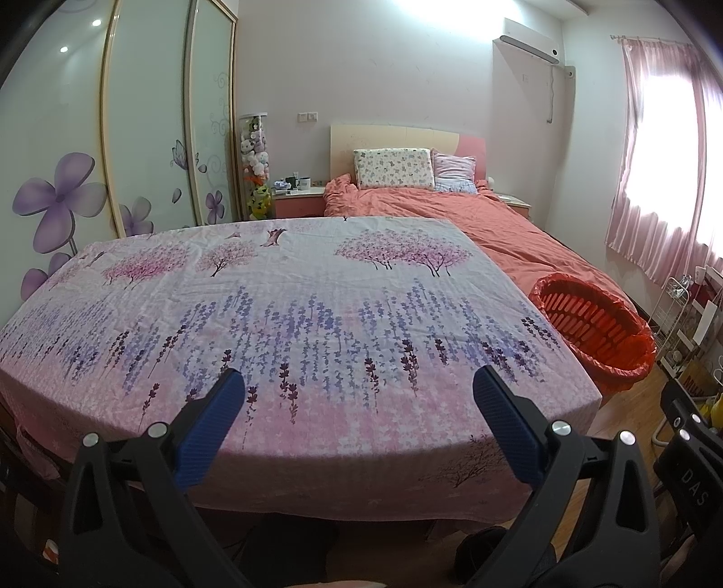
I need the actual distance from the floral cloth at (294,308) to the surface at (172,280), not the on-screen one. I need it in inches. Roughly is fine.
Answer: 10
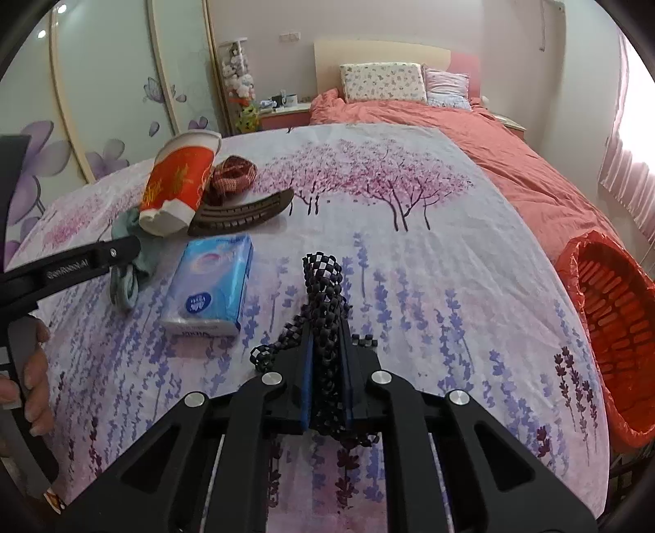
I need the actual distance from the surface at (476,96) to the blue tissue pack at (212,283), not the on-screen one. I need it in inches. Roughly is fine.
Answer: 102
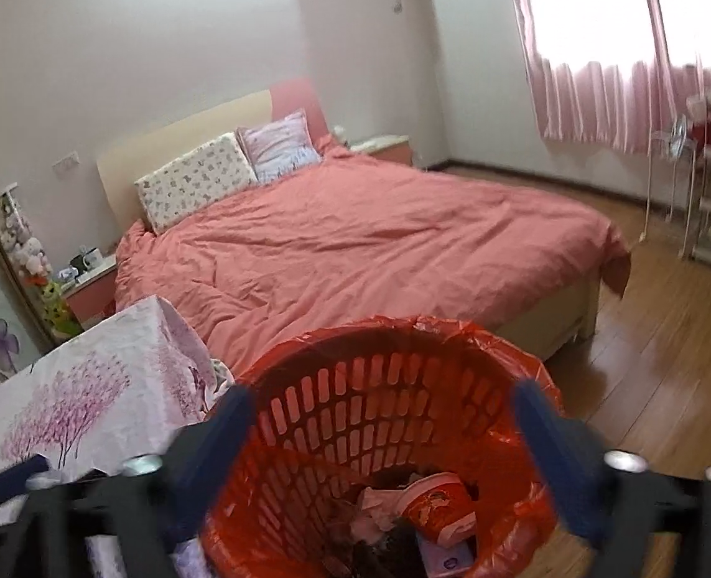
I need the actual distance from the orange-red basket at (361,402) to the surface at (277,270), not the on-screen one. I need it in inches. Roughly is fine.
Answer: 31
